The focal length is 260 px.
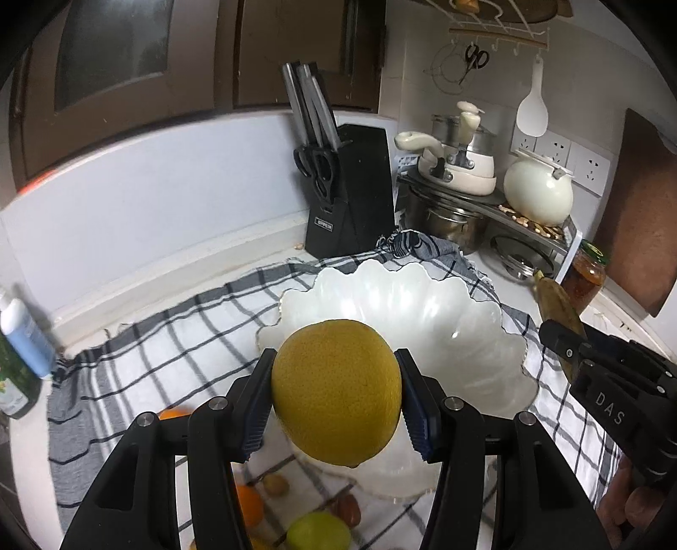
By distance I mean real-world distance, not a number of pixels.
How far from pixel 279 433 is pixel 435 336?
0.22 meters

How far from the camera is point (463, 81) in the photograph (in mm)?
392

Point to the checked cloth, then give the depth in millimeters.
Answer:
(169, 360), 271 millimeters

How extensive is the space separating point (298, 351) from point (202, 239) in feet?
1.19

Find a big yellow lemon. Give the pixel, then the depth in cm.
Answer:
(337, 387), 8.1 cm

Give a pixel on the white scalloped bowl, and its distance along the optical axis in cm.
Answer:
(423, 305), 33.5 cm

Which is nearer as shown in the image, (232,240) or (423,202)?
(232,240)

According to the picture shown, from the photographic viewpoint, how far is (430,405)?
7.1 cm

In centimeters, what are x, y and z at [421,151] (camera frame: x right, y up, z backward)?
(20.0, 31.6, -52.5)

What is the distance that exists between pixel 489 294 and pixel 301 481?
0.39 m

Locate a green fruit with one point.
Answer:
(317, 531)

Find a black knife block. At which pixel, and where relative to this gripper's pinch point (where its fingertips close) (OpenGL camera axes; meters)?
(349, 191), offset (0.021, 0.177, -0.234)

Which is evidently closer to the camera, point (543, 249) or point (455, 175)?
point (455, 175)

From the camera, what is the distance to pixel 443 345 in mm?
310

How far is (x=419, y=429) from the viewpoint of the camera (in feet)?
0.22

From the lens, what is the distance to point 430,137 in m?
0.34

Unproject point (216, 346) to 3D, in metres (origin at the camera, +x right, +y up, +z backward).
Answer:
(-0.150, -0.074, -0.298)

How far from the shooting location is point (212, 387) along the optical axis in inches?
9.99

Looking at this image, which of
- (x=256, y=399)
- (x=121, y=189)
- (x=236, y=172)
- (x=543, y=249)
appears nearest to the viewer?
(x=256, y=399)

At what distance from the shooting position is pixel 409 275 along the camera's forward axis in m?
0.34

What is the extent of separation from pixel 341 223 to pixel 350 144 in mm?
123

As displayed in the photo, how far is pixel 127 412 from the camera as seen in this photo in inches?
8.00
